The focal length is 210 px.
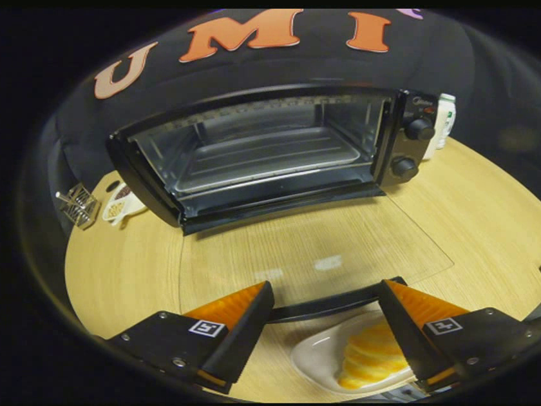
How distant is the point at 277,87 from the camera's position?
0.549 feet

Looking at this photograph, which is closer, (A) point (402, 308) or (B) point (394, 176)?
(A) point (402, 308)

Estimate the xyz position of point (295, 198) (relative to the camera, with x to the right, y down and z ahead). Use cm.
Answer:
(3.3, -0.6, 27.7)

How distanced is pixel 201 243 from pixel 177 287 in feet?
0.254

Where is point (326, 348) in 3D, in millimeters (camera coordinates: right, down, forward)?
(39, 149, 141)

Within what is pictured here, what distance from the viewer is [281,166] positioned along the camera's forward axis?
27.1 cm

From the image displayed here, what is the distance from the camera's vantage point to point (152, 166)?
0.709 feet

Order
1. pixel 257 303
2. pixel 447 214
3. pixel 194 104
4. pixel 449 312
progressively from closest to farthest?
pixel 449 312
pixel 257 303
pixel 194 104
pixel 447 214

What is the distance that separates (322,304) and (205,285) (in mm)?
138

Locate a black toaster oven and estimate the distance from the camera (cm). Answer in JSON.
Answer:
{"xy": [269, 148], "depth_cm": 32.6}

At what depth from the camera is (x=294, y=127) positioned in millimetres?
389

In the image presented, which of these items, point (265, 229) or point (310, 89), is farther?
point (265, 229)

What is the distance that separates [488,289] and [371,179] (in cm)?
24.7

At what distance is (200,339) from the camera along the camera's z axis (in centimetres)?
6.7

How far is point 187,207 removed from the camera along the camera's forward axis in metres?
0.270

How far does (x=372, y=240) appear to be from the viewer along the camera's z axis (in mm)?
232

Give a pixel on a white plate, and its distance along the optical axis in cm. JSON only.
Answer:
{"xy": [321, 357], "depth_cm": 13.5}

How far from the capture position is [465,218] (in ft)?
0.735

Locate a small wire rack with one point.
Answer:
[79, 205]

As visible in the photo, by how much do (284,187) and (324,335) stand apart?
0.206 metres

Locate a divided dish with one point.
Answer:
(121,205)

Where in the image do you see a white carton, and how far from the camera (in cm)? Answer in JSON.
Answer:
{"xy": [444, 122], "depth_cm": 28.3}
